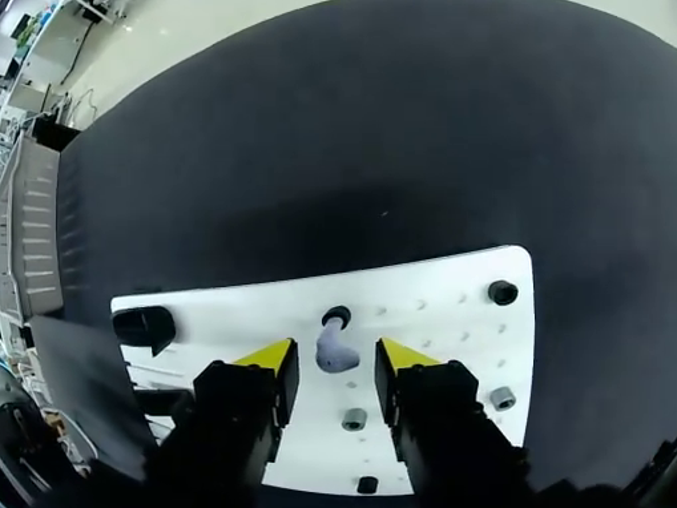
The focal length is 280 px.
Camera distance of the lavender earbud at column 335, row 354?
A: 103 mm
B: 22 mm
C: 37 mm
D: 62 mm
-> A
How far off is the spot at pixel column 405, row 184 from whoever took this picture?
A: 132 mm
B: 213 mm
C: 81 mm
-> A
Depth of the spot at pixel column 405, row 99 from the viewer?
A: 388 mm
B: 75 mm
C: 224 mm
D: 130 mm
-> D
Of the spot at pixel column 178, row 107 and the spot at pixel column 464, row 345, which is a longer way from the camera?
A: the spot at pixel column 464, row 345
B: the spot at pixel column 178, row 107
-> B
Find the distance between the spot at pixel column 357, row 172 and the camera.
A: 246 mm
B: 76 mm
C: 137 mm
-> C
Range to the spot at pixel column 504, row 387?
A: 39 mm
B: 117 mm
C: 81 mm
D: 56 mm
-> B
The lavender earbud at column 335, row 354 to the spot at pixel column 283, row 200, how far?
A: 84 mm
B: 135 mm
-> A
